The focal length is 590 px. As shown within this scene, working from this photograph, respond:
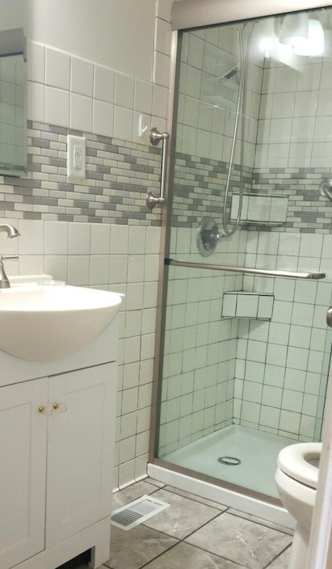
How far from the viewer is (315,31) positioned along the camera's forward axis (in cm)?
235

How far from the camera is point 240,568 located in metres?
1.87

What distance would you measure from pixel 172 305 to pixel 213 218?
42 cm

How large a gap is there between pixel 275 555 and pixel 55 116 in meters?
1.64

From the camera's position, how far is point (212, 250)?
259cm

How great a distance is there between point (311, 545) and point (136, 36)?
2.05m

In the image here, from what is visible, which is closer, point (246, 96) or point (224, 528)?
point (224, 528)

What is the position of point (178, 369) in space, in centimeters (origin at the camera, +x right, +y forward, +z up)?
(5, 261, -38)

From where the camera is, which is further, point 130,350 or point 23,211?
point 130,350

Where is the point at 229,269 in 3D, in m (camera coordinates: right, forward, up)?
(0.26, 2.49, 0.06)

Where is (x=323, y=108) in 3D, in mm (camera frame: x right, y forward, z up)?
(642, 2524, 712)

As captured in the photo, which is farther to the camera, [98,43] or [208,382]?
[208,382]

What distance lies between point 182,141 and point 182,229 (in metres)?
0.35

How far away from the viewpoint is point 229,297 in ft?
9.03

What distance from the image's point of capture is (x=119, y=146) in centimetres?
224

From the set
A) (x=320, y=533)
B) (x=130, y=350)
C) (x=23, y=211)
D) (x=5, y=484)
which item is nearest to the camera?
(x=320, y=533)

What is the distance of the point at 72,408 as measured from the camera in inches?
65.2

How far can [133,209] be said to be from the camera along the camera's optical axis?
2333mm

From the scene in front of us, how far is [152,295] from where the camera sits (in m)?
2.49

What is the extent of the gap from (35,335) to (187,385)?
1.37 metres

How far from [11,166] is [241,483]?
4.95 feet

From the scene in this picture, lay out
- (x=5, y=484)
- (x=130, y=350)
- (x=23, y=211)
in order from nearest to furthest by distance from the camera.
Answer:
1. (x=5, y=484)
2. (x=23, y=211)
3. (x=130, y=350)

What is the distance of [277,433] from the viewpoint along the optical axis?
2713mm
